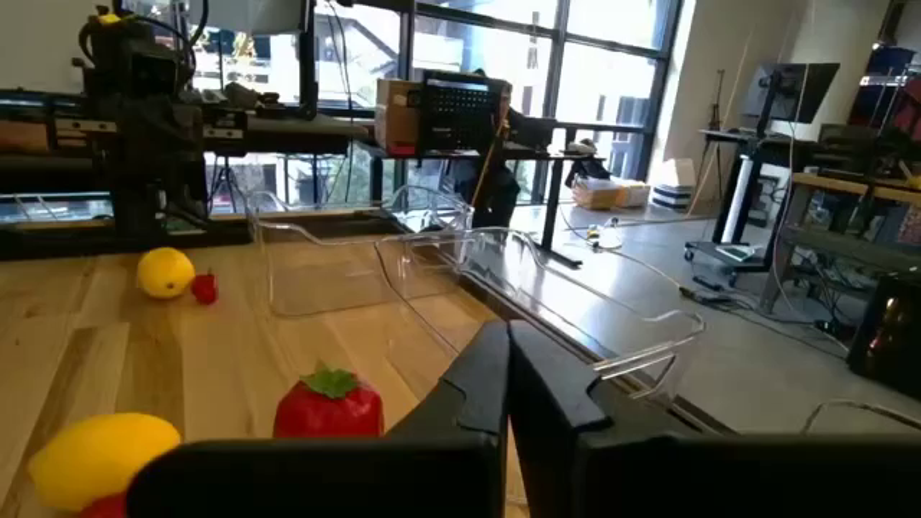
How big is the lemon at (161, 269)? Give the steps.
Actual size ≈ 5.7 cm
Edges: (145, 254), (182, 290)
Size in the image = √((182 − 145)² + (290 − 254)²) = 52 px
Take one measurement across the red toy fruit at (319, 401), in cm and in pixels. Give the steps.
Actual size ≈ 6.2 cm
Edges: (281, 401), (380, 401)
Size in the image = 380 − 281 = 99 px
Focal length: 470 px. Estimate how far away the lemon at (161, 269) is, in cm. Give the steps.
Depth = focal length × actual size ÷ size in the image = 470 × 5.7 ÷ 52 = 51.5 cm
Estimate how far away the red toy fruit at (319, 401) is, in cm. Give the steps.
Depth = focal length × actual size ÷ size in the image = 470 × 6.2 ÷ 99 = 29.4 cm
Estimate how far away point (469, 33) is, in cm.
377.2
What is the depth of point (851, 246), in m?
2.441
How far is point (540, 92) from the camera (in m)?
4.295
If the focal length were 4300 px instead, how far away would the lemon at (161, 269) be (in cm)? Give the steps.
Depth = focal length × actual size ÷ size in the image = 4300 × 5.7 ÷ 52 = 471.3 cm
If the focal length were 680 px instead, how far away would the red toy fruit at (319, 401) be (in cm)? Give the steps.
Depth = focal length × actual size ÷ size in the image = 680 × 6.2 ÷ 99 = 42.6 cm
